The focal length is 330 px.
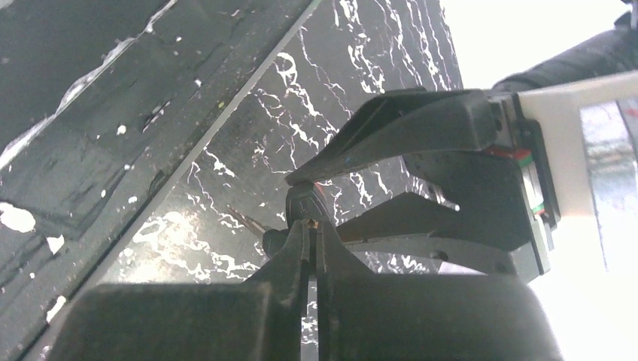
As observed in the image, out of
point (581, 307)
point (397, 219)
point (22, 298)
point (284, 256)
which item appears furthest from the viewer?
point (581, 307)

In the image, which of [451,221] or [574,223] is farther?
[451,221]

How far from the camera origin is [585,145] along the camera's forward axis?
9.4 cm

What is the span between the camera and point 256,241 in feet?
1.230

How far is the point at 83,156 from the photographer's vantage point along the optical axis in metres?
0.242

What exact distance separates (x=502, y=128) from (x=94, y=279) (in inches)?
12.01

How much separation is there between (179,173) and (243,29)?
0.153 meters

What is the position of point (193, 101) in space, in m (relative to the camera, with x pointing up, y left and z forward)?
(0.075, 0.115, 0.296)

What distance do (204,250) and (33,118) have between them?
0.174m

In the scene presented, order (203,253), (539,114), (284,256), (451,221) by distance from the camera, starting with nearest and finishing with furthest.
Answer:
(284,256) → (539,114) → (451,221) → (203,253)

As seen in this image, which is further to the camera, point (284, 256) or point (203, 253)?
point (203, 253)

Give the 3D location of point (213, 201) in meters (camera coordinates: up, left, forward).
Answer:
(-0.018, 0.106, 0.325)

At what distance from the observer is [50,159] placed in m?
0.227

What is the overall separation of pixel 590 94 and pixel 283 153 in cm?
30.5

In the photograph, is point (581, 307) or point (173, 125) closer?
point (173, 125)

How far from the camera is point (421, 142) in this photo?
0.146m

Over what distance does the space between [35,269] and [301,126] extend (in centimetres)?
27.7

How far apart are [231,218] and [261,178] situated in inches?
2.15

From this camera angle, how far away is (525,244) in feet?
0.459

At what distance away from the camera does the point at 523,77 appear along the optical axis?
0.567 ft

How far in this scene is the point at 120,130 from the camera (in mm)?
258

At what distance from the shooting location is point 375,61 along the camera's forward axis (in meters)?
0.478

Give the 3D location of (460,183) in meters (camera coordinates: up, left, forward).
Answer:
(0.000, -0.074, 0.171)
